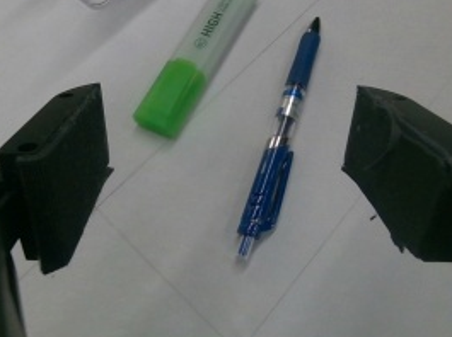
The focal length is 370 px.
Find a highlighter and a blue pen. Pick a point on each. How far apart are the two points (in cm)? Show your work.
Highlighter: pixel (166, 106), depth: about 19.4 cm
Blue pen: pixel (261, 210), depth: about 17.0 cm
Gap across the image: about 6.8 cm
Depth gap = 19.4 - 17.0 = 2.4 cm
Straight-line distance = sqrt(gap across the image^2 + depth gap^2) = sqrt(6.8^2 + 2.4^2) = 7.2 cm
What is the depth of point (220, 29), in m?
0.215
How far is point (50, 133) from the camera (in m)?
0.081
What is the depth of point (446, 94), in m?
0.202
